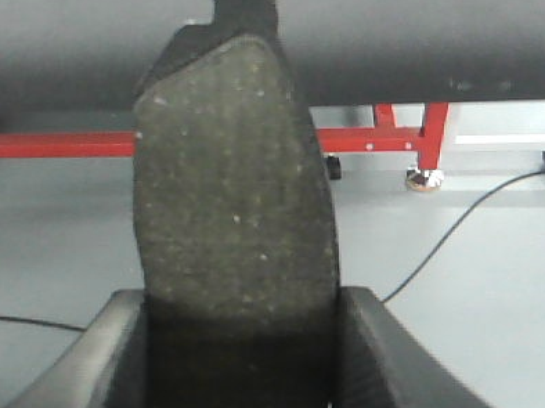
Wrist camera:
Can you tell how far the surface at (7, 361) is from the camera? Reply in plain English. Looking through the camera, the surface at (7, 361) is about 130.4 cm away.
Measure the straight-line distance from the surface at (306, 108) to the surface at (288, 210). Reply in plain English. The distance from the surface at (306, 108) to the surface at (288, 210) is 1.8 cm.
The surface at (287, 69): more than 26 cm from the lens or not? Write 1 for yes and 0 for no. 0
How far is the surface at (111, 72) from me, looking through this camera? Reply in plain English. The camera's distance to the surface at (111, 72) comes out to 62.3 cm.
